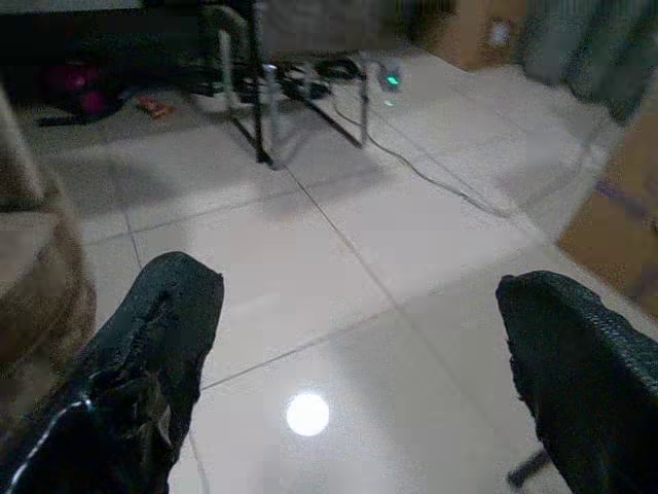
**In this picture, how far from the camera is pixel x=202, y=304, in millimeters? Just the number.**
86

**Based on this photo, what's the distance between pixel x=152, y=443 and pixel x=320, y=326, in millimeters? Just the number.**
953

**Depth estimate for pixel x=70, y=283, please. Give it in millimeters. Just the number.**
773

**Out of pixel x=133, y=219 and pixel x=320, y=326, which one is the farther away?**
pixel x=133, y=219

